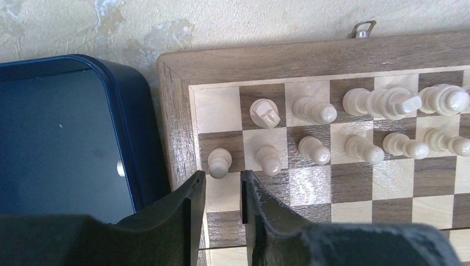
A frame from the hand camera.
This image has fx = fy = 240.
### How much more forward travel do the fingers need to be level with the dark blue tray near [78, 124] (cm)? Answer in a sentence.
Projected onto the approach axis, the distance from the fingertips to the dark blue tray near [78, 124] comes to 5.0 cm.

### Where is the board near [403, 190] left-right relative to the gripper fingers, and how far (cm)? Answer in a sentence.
With respect to the gripper tips, the lateral displacement of the board near [403, 190] is 13.0 cm to the right.

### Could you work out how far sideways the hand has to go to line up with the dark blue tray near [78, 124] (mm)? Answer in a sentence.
To be in line with the dark blue tray near [78, 124], the fingertips should slide 118 mm to the left.

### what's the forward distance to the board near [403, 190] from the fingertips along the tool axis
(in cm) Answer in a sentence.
Ignoring sideways offset, the board near [403, 190] is ahead of the fingertips along the tool axis by 0.6 cm.

